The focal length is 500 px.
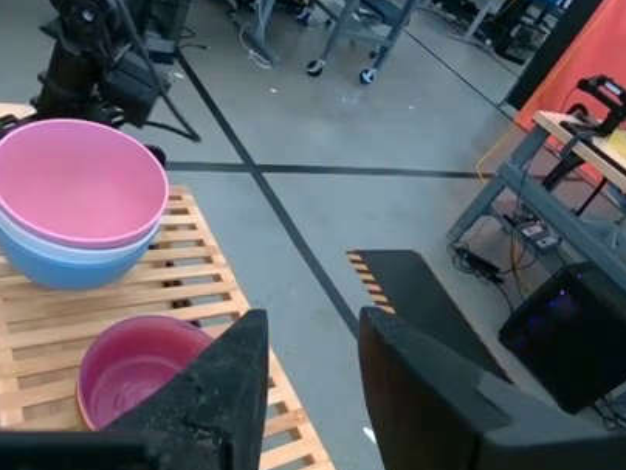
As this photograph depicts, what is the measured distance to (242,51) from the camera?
3.682 metres

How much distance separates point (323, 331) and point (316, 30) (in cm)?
355.7

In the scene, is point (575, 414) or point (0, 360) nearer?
point (0, 360)

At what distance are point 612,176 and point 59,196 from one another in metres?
2.390

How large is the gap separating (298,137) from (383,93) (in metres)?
1.450

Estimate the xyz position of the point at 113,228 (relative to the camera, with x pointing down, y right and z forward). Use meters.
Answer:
(-0.006, -0.191, 0.463)

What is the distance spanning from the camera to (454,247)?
2859 mm

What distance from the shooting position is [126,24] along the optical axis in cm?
55.7

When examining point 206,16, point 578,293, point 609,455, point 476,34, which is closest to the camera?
point 609,455

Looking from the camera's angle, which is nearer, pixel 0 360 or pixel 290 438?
pixel 0 360

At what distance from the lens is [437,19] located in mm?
7222

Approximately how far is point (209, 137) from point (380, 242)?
3.484 ft

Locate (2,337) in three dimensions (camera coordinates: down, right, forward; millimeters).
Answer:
(86, -260, 392)

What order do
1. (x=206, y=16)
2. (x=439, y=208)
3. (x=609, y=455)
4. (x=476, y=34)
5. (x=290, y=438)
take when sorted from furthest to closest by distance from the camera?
(x=476, y=34) → (x=206, y=16) → (x=439, y=208) → (x=290, y=438) → (x=609, y=455)

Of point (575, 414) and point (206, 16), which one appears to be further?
point (206, 16)

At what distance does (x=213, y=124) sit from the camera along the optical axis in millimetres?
2779

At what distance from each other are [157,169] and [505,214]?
270.2 cm

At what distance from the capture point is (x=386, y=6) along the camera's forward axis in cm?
424.7

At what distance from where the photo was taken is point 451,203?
10.739 feet

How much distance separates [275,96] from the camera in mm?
3363

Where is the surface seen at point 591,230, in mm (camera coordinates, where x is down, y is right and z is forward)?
(-21, 1284, 2462)

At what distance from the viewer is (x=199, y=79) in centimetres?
311.2

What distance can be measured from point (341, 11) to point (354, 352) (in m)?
2.730
